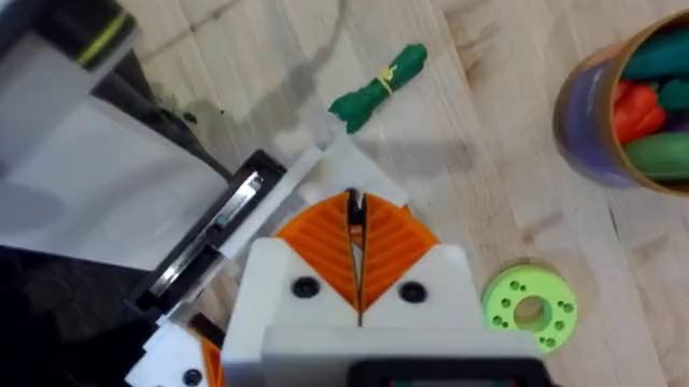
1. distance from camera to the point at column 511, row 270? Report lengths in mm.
Around 386 millimetres.
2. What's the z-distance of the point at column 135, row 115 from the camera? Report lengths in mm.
It's 191 millimetres away.
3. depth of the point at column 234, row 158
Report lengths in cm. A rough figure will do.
Maybe 39 centimetres.
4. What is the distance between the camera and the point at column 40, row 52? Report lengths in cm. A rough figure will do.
Looks like 10 centimetres.
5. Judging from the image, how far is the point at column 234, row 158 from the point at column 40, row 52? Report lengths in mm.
They're about 289 millimetres apart.
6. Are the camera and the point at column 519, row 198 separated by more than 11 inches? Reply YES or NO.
YES.
